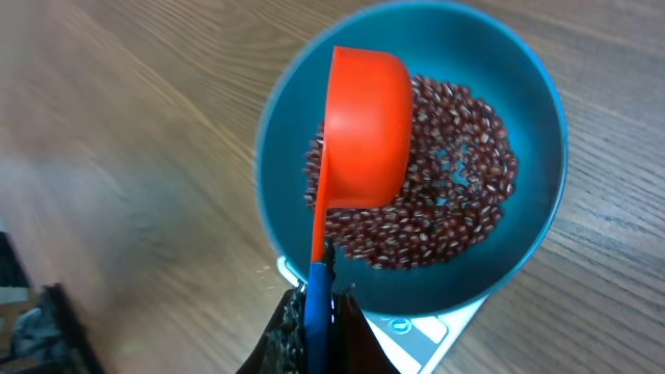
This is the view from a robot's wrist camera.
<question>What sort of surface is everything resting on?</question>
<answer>A brown wood-grain surface</answer>
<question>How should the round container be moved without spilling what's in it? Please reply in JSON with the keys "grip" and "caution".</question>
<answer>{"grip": "hold it securely by its sides or rim", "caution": "keep it level and move it slowly so the loose contents don't spill"}</answer>
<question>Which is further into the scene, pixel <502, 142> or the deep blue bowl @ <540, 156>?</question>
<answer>pixel <502, 142></answer>
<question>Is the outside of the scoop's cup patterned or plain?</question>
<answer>Plain and smooth</answer>
